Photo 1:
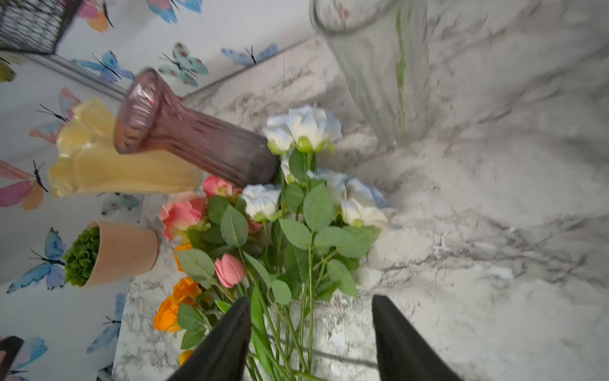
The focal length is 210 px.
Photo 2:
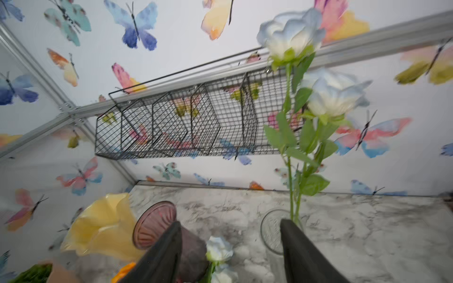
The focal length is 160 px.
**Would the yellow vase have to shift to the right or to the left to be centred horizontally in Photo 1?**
Right.

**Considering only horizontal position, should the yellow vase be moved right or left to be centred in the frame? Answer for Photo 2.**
Right.

